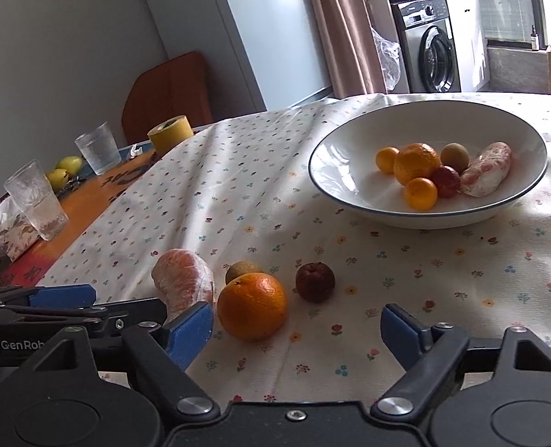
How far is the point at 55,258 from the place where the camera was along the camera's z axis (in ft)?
1.397

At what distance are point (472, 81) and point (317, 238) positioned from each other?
2.340m

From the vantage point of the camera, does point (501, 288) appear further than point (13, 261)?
No

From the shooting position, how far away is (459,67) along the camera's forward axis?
1.762 metres

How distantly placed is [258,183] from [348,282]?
0.187 metres

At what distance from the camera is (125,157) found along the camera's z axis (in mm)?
726

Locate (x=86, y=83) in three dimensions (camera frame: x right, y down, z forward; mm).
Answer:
(-758, -551, 1123)

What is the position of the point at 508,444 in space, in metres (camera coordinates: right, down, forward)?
(0.038, 0.037, 0.038)

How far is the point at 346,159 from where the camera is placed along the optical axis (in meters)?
0.316

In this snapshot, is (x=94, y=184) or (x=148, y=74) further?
(x=148, y=74)

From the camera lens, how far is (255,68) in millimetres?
993

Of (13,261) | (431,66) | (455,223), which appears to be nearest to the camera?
(455,223)

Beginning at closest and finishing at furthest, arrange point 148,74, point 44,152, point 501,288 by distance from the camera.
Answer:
point 501,288 < point 44,152 < point 148,74

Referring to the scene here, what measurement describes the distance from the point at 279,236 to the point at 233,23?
0.890m

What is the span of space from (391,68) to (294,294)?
143.9 cm

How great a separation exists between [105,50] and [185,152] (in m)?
0.994

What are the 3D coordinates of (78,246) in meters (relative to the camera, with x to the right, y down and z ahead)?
(-0.266, 0.030, 0.406)

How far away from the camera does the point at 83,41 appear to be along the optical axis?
1.055 meters

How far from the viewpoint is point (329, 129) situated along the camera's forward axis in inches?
16.66

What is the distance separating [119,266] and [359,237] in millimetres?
245

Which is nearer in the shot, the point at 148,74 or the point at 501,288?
the point at 501,288

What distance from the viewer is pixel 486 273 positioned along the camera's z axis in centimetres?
18.3

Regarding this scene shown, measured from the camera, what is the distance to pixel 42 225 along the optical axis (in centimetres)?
47.6
